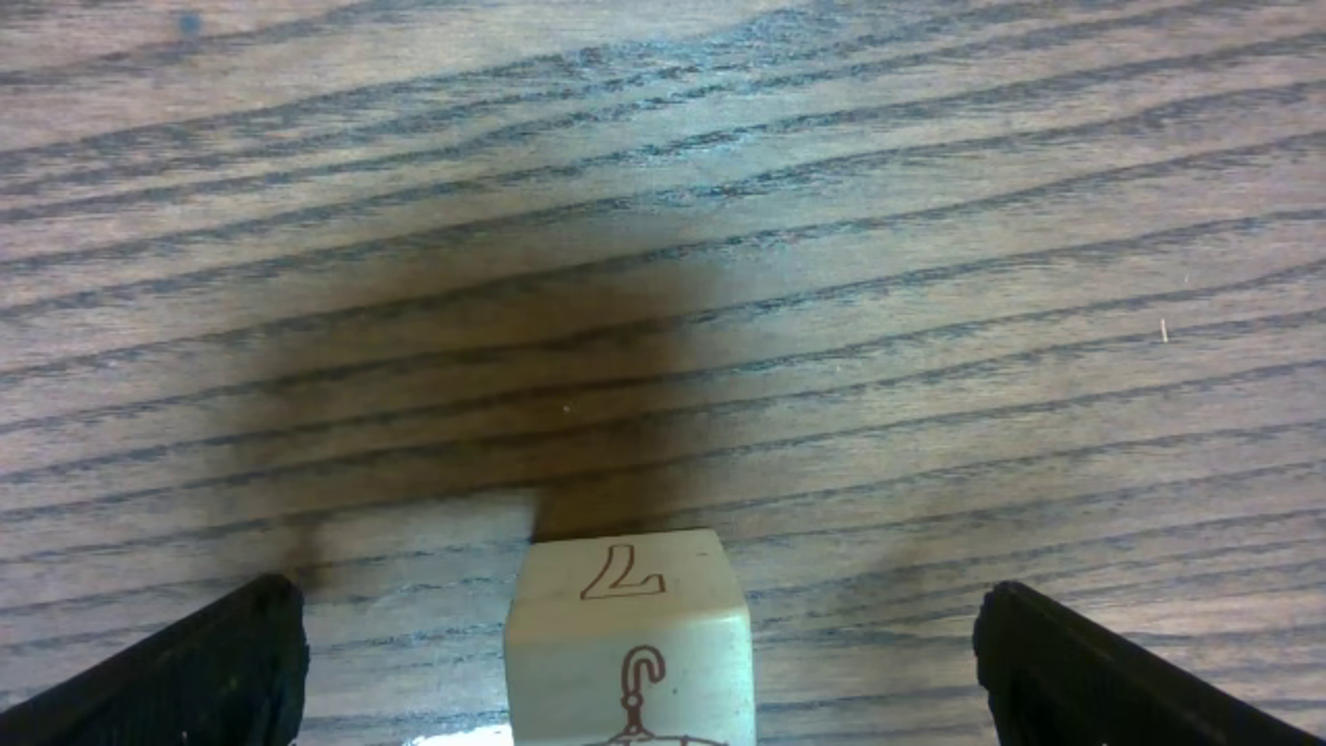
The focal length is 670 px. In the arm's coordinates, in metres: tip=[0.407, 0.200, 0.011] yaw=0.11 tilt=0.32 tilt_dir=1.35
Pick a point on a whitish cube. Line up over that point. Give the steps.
Whitish cube: pixel (628, 622)
Going straight down, the gripper lands at: (655, 616)
Gap right in the image ≈ -0.004 m
Gap up in the image ≈ 0.007 m
Image right, in the arm's axes = (cos(yaw), sin(yaw)) = (cos(0.11), sin(0.11)) = (0.994, 0.110)
Image up, in the arm's axes = (-sin(yaw), cos(yaw)) = (-0.110, 0.994)
Move = gap right × image right + gap up × image up = -0.004 × (0.994, 0.110) + 0.007 × (-0.110, 0.994) = (-0.005, 0.007) m
New position = tip + move = (0.407, 0.200) + (-0.005, 0.007) = (0.402, 0.207) m
Distance to move = √((-0.005)² + 0.007²) = 0.009 m
Lined up to begin with (within 0.02 m)? 0.009 < 0.02, so yes
